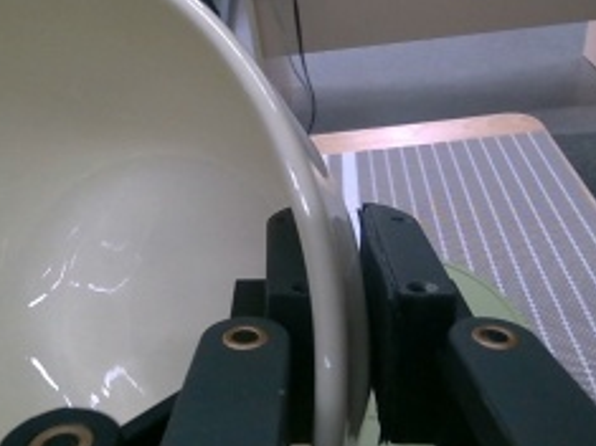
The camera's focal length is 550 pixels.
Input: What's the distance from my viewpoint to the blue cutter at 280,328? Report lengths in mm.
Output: Not in frame
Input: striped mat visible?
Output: Yes
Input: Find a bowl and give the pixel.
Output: 34,244
